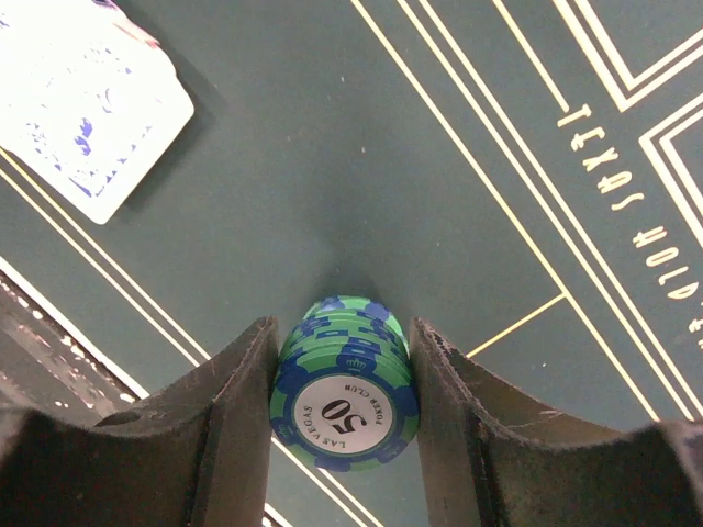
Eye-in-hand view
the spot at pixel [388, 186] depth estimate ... 0.20 m
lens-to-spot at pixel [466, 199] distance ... 0.20 m
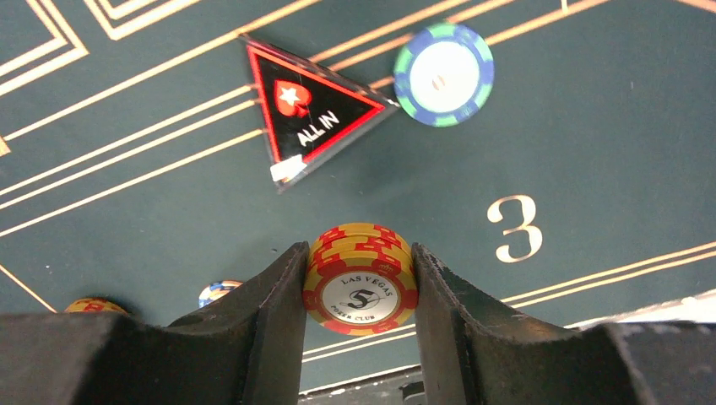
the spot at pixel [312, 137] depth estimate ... 0.16 m
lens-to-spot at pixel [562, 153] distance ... 0.17 m
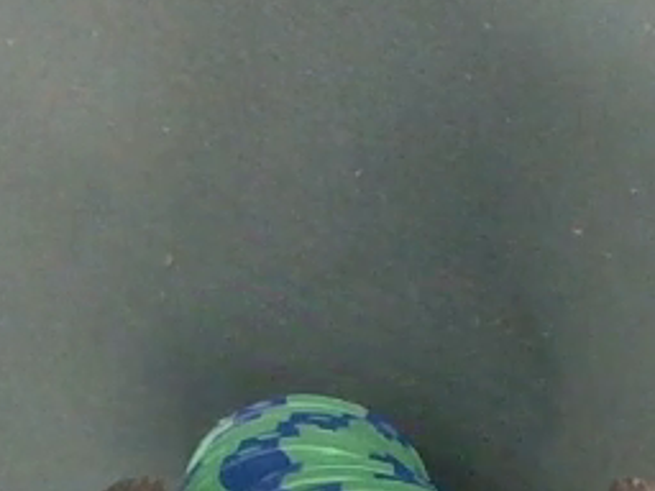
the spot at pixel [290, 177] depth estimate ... 0.16 m
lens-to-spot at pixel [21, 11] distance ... 0.16 m
